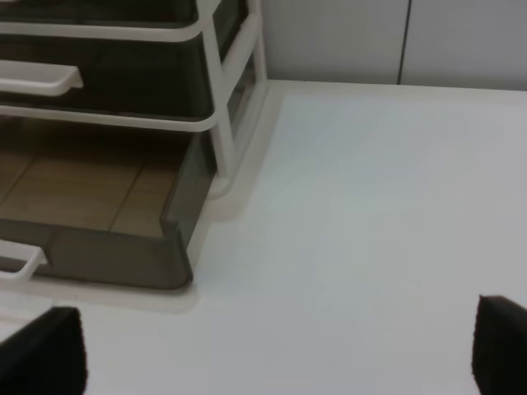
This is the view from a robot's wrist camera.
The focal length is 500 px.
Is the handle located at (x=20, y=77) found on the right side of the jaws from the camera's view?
no
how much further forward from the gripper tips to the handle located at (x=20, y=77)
35.9 centimetres along the approach axis.
